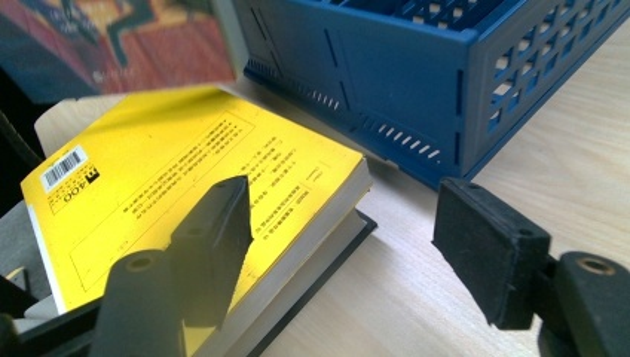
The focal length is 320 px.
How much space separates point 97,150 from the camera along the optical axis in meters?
0.229

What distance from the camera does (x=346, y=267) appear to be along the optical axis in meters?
0.179

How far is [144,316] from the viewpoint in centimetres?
5.2

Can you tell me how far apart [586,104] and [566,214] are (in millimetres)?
81

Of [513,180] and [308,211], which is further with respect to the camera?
[513,180]

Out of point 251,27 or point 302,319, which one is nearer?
point 302,319

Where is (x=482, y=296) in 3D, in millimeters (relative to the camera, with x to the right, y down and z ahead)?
(41, 29, 79)

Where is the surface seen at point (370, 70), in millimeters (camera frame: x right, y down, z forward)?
(30, -57, 172)

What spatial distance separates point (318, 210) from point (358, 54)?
0.289ft

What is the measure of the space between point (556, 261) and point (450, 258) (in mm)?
28

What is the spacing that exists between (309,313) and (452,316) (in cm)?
7.0

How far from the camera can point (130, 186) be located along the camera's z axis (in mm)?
192

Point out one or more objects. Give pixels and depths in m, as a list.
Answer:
- thin dark book [317,271]: 0.176 m

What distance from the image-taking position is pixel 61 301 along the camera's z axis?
0.158 m

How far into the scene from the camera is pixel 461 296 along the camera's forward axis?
0.500ft

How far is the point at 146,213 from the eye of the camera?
0.567 ft

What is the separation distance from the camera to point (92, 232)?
0.588 ft
